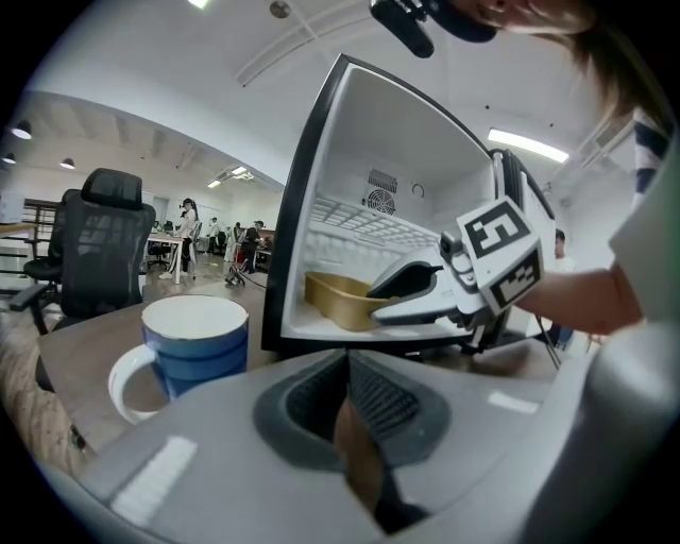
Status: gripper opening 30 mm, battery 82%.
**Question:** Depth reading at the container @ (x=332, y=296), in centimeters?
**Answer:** 21.3 cm

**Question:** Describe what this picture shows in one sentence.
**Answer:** A fisheye view shows a hand-held gripper with black-and-white square markers reaching to a yellowish bin inside an open mini fridge, with a mug beside the fridge and an office behind.

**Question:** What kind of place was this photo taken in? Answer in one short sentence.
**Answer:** It was taken in a bright, open office or workspace.

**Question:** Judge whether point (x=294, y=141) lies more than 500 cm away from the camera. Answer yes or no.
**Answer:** No

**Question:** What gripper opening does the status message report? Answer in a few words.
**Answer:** 30 mm

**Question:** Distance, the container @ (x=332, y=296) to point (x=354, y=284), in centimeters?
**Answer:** 11.9 cm

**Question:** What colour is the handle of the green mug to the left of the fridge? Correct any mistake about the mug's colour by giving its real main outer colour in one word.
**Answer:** Blue

